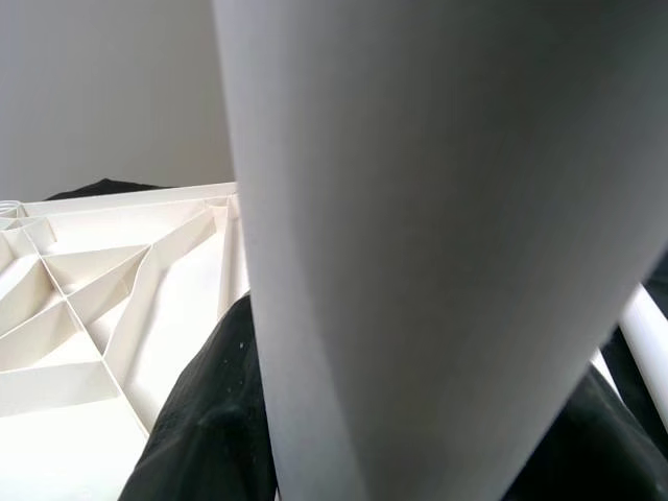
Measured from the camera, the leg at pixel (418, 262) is 4.9 cm away.
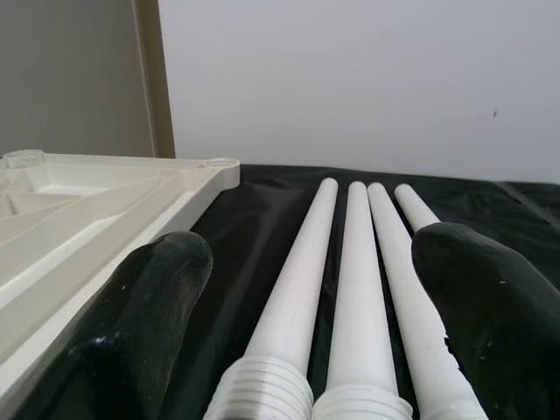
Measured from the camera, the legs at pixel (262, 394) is 15.5 cm away.
